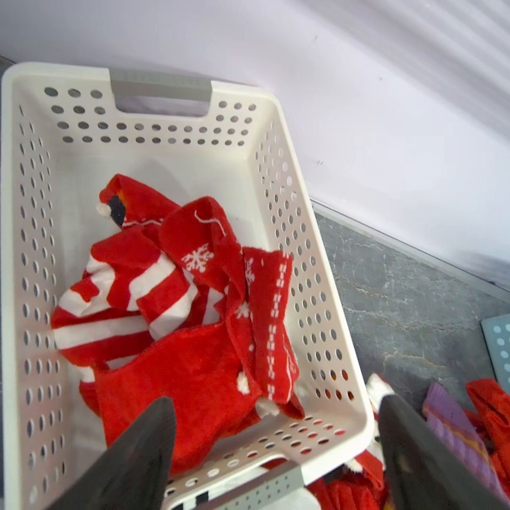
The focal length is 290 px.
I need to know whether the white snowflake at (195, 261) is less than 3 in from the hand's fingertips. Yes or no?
no
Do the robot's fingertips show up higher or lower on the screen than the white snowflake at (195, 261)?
lower
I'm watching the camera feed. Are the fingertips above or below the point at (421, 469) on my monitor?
above
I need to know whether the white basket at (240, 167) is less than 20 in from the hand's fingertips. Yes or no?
yes
